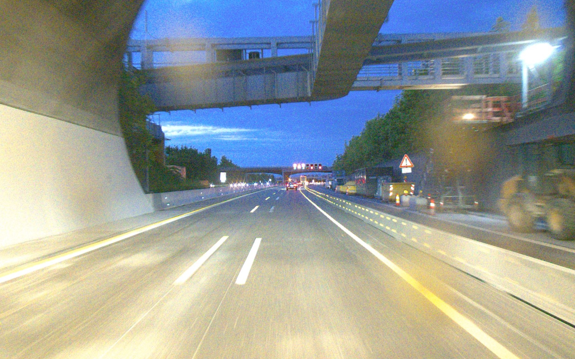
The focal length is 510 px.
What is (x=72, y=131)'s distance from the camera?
48.1 feet

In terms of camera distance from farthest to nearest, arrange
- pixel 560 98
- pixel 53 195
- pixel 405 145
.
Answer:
1. pixel 405 145
2. pixel 560 98
3. pixel 53 195

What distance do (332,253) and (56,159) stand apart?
327 inches

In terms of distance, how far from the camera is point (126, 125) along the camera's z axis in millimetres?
19343

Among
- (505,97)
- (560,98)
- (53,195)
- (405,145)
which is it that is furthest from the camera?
(405,145)

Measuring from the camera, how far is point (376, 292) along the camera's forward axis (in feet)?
23.1

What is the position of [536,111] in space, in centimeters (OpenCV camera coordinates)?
(984, -255, 1993)

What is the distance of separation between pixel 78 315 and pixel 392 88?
25629mm

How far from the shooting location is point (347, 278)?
8.01 m

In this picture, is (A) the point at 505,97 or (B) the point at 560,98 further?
(A) the point at 505,97

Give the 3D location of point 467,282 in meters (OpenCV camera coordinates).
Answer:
(2.73, 1.49, 7.68)

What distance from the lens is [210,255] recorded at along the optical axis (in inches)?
414

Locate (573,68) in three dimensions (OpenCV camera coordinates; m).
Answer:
(9.19, -3.40, 16.19)

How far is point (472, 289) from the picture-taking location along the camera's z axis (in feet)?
23.5

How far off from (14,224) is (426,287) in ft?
30.7

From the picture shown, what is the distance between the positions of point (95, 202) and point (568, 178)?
569 inches

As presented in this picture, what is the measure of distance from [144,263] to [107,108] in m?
8.68

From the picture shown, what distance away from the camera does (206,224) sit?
58.1 feet

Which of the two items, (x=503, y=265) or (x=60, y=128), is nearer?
(x=503, y=265)

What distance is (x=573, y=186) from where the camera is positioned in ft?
45.2

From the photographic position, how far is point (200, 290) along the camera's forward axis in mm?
7057

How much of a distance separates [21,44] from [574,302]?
10.8m

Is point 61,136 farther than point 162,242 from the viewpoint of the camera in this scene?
Yes
